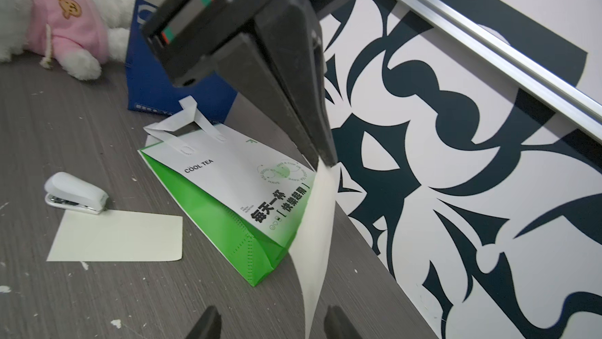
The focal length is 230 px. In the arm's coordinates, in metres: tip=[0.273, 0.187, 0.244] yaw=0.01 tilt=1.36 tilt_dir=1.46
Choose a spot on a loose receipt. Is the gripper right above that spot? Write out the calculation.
Loose receipt: pixel (117, 239)
Going straight down, the gripper lands: below the picture
Error right in the picture ≈ -0.119 m
Error up in the picture ≈ 0.142 m
Picture right, in the arm's axes = (cos(yaw), sin(yaw)) = (cos(0.01), sin(0.01)) = (1.000, 0.010)
Picture up, in the arm's axes = (-sin(yaw), cos(yaw)) = (-0.010, 1.000)
Move = error right × picture right + error up × picture up = -0.119 × (1.000, 0.010) + 0.142 × (-0.010, 1.000) = (-0.120, 0.141) m
Goal = tip + move = (0.273, 0.187) + (-0.120, 0.141) = (0.153, 0.328) m
Distance to move = √((-0.120)² + 0.141²) = 0.185 m
Lined up (within 0.02 m)? 0.185 ≥ 0.02, so no
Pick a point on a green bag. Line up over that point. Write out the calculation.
Green bag: pixel (234, 178)
Going straight down, the gripper lands: below the picture
Error right in the picture ≈ -0.007 m
Error up in the picture ≈ 0.244 m
Picture right, in the arm's axes = (cos(yaw), sin(yaw)) = (cos(0.01), sin(0.01)) = (1.000, 0.010)
Picture up, in the arm's axes = (-sin(yaw), cos(yaw)) = (-0.010, 1.000)
Move = error right × picture right + error up × picture up = -0.007 × (1.000, 0.010) + 0.244 × (-0.010, 1.000) = (-0.009, 0.244) m
Goal = tip + move = (0.273, 0.187) + (-0.009, 0.244) = (0.264, 0.431) m
Distance to move = √((-0.009)² + 0.244²) = 0.244 m
Lined up before the move (within 0.02 m)? 0.244 ≥ 0.02, so no
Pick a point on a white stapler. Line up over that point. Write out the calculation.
White stapler: pixel (76, 193)
Going straight down, the gripper lands: below the picture
Error right in the picture ≈ -0.175 m
Error up in the picture ≈ 0.162 m
Picture right, in the arm's axes = (cos(yaw), sin(yaw)) = (cos(0.01), sin(0.01)) = (1.000, 0.010)
Picture up, in the arm's axes = (-sin(yaw), cos(yaw)) = (-0.010, 1.000)
Move = error right × picture right + error up × picture up = -0.175 × (1.000, 0.010) + 0.162 × (-0.010, 1.000) = (-0.177, 0.160) m
Goal = tip + move = (0.273, 0.187) + (-0.177, 0.160) = (0.096, 0.347) m
Distance to move = √((-0.177)² + 0.160²) = 0.239 m
Lined up before the move (within 0.02 m)? 0.239 ≥ 0.02, so no
